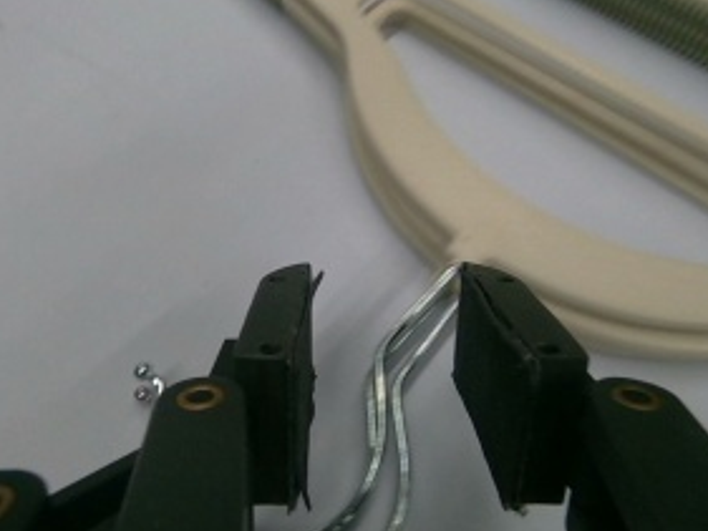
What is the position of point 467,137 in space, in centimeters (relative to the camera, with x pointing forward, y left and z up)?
(15.8, -3.2, 3.6)

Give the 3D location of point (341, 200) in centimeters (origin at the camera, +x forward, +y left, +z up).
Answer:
(14.5, 0.3, 1.7)

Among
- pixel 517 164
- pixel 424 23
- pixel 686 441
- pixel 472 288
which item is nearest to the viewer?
pixel 686 441

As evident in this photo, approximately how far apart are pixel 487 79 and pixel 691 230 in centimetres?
7.1

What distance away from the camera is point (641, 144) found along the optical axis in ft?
0.522

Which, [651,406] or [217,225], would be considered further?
[217,225]

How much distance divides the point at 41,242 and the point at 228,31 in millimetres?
88

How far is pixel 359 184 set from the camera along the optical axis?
0.147 m

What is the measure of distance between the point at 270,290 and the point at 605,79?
5.36 inches

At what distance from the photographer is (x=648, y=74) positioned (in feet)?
0.572

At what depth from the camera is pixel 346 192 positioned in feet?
0.479

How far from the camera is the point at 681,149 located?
0.159m

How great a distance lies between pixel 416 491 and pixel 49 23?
17.5cm

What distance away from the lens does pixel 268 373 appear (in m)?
0.072

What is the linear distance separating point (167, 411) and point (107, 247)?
0.082m

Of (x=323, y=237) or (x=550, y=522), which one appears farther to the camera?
(x=323, y=237)

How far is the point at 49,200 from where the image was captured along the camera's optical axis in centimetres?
13.9

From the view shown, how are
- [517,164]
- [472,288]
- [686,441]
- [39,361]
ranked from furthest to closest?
[517,164], [39,361], [472,288], [686,441]

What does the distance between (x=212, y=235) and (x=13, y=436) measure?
63 mm

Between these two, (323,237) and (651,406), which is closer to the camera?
(651,406)

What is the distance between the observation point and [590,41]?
180 mm

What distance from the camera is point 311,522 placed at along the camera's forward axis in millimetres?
107

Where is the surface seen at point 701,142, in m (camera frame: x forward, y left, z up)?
(0.160, -0.099, 0.035)
